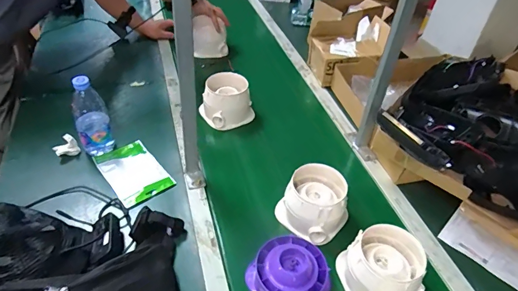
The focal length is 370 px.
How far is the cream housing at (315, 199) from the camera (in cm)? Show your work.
Edges: (335, 168), (298, 236)
Physical size ~ 16.4 cm
Size in the image = sqrt((335 - 298)**2 + (236 - 168)**2) = 77 px
Depth = focal length * physical size / size in the image = 370 * 16.4 / 77 = 78.8 cm
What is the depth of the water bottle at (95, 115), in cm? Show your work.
Edges: (82, 75), (100, 155)
Physical size ~ 18.5 cm
Size in the image = sqrt((100 - 82)**2 + (155 - 75)**2) = 82 px
Depth = focal length * physical size / size in the image = 370 * 18.5 / 82 = 83.5 cm
